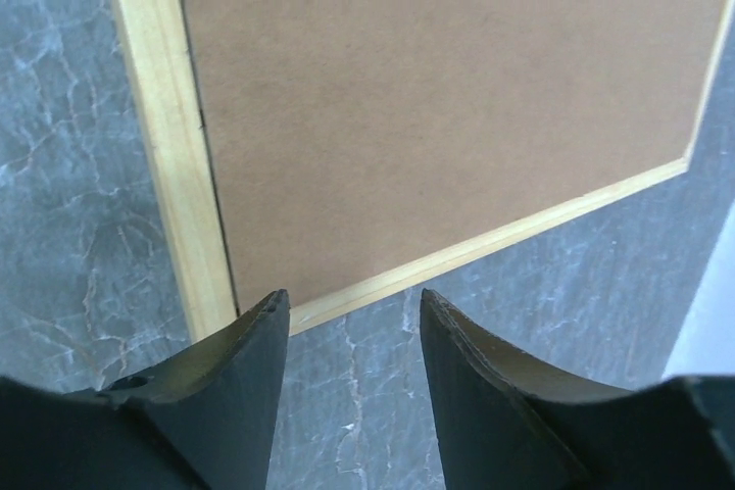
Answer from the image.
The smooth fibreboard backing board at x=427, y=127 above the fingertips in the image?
yes
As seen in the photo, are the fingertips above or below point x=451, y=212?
below
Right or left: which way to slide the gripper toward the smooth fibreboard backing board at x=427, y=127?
right
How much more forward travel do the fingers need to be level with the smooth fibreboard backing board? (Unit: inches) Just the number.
3
